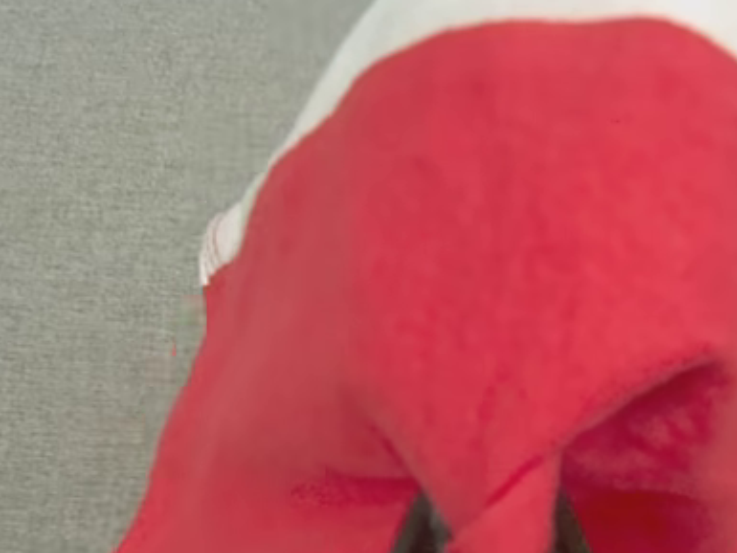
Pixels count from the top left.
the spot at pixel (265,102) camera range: 11.7 inches
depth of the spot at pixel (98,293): 10.2 inches
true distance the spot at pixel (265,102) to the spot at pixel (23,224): 3.1 inches
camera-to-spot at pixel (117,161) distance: 11.1 inches
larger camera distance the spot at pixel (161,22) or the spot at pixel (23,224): the spot at pixel (161,22)
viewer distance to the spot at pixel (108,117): 11.5 inches
